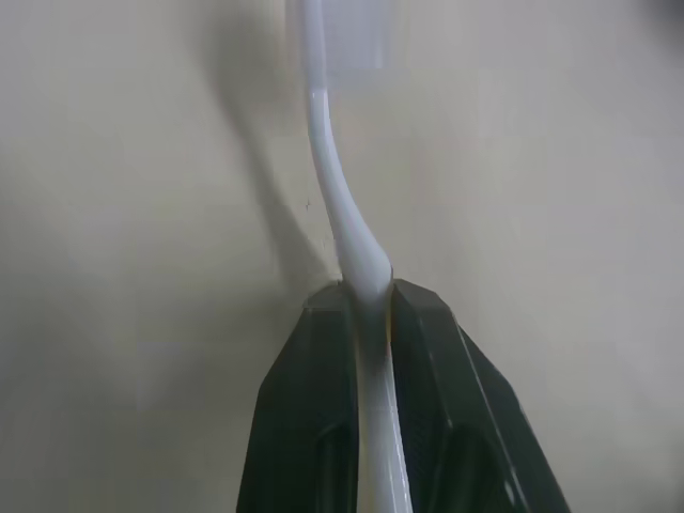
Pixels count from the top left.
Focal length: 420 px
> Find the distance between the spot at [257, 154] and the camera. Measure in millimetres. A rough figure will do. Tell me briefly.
110 mm, roughly.
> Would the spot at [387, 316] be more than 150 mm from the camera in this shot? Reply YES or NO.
NO
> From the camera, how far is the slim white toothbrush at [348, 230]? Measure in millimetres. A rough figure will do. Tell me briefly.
98 mm, roughly.
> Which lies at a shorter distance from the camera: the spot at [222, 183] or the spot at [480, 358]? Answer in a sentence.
The nearer one is the spot at [480, 358].
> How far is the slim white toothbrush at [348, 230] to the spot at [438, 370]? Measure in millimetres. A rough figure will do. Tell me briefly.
About 43 mm.
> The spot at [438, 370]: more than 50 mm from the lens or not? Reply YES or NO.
YES
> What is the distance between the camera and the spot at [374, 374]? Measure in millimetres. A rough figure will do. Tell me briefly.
Somewhere near 91 mm.
